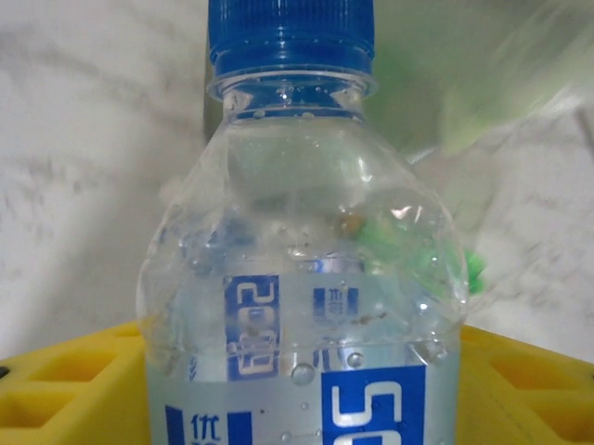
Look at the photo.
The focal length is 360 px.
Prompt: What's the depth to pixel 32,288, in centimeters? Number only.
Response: 29.0

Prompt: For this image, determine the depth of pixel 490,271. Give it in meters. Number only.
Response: 0.449

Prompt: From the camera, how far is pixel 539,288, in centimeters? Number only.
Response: 46.5

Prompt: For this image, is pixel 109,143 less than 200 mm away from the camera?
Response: no

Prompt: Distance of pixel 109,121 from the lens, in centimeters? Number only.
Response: 36.1

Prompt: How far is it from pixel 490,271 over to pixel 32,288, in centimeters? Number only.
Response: 48.2

